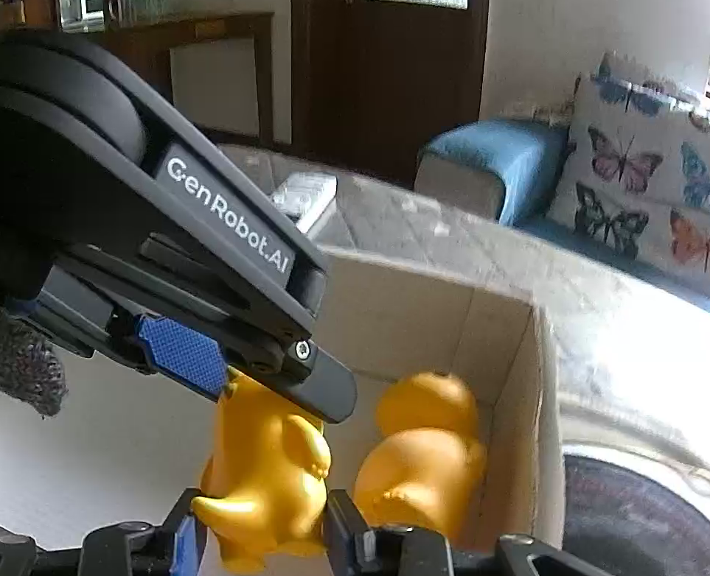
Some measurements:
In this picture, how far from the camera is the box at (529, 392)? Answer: About 208 mm.
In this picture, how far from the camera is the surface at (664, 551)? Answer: About 217 mm.
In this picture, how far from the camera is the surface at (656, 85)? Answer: About 1340 mm.
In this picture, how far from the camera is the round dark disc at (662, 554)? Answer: About 216 mm.
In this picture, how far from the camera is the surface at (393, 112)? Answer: About 2289 mm.
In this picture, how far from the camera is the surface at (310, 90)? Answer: About 2321 mm.
